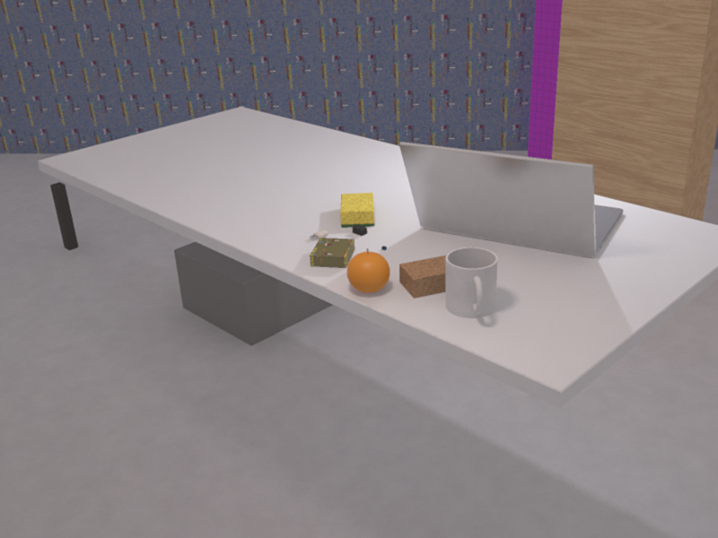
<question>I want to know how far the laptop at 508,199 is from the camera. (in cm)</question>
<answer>144</answer>
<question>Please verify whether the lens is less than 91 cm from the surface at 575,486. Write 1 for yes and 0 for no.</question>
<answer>0</answer>
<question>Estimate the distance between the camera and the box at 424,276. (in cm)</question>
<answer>134</answer>
